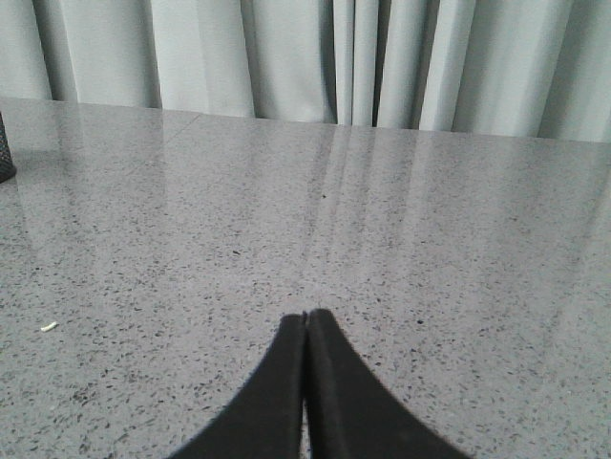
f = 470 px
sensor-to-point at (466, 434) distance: 0.195 metres
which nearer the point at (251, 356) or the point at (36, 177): The point at (251, 356)
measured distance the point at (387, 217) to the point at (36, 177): 0.304 metres
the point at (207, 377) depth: 0.215 metres
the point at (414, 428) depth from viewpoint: 0.067 metres
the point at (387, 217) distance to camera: 0.377 metres
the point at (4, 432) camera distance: 0.183 metres
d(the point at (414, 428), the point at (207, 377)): 0.165 metres
